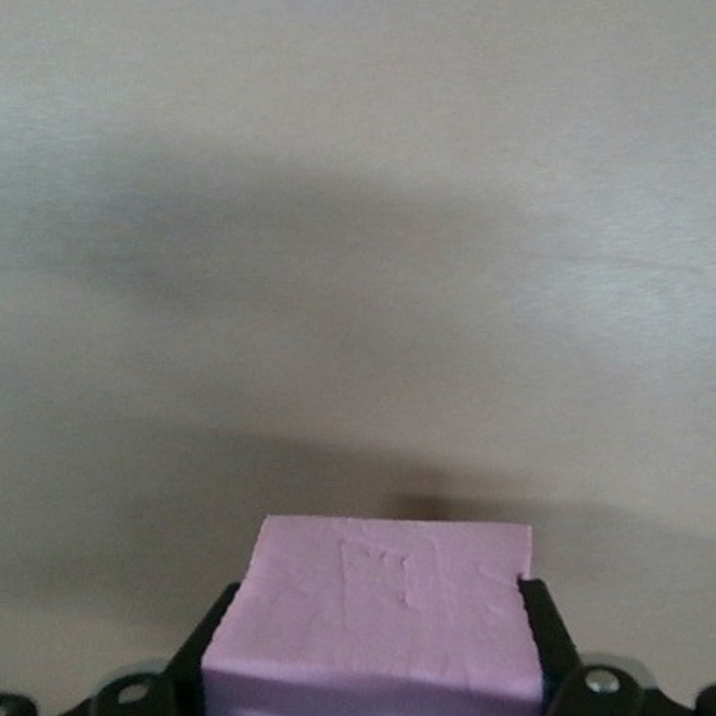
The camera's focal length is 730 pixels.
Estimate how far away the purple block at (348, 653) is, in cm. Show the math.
Real size ≈ 5.6 cm
Edge pixels: (205, 653), (536, 653)
Size in pixels = 536 − 205 = 331 px
Depth = focal length × real size ÷ size in pixels = 730 × 5.6 ÷ 331 = 12.4 cm
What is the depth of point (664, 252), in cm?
20.0
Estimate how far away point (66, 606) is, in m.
0.220
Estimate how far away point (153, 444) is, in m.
0.212
